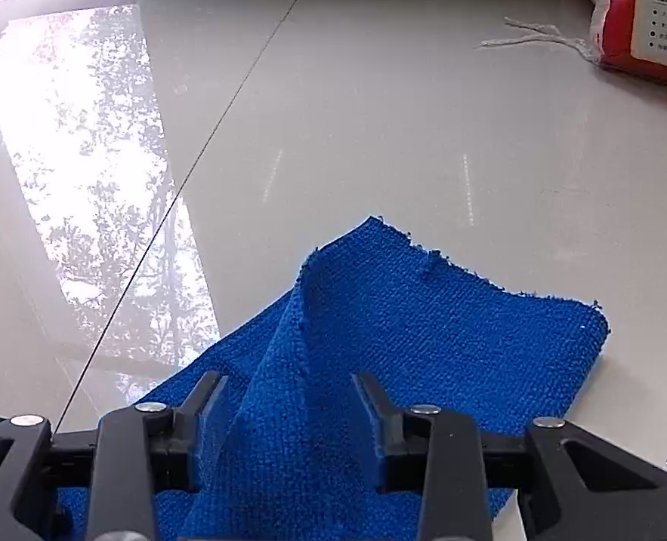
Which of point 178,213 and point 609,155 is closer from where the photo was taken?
point 178,213

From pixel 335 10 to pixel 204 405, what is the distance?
1.712 ft

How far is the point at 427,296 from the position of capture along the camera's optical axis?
232 millimetres

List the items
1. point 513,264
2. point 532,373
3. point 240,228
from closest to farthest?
1. point 532,373
2. point 513,264
3. point 240,228

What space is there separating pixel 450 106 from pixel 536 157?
0.257ft

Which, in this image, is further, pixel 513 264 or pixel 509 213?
pixel 509 213

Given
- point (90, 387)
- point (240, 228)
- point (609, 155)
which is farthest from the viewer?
point (609, 155)

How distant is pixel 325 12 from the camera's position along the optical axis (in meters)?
0.538

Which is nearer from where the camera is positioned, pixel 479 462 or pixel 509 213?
pixel 479 462

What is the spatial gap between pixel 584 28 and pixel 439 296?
1.415ft

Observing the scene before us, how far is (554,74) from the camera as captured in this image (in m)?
0.416

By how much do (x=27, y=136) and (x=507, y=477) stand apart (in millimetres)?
405

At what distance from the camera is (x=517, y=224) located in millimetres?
277

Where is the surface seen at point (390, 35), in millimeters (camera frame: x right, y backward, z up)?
(54, -478, 210)

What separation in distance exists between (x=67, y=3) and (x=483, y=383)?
761 mm

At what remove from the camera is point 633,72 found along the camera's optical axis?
402mm

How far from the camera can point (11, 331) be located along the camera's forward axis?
0.760ft

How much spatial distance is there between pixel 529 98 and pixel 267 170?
204mm

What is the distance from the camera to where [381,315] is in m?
0.221

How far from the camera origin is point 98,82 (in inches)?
17.15

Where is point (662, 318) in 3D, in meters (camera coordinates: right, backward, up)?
(0.149, -0.226, -0.022)

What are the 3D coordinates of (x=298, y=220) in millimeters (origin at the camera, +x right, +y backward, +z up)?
(-17, -285, 25)

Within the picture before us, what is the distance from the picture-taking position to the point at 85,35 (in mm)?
543
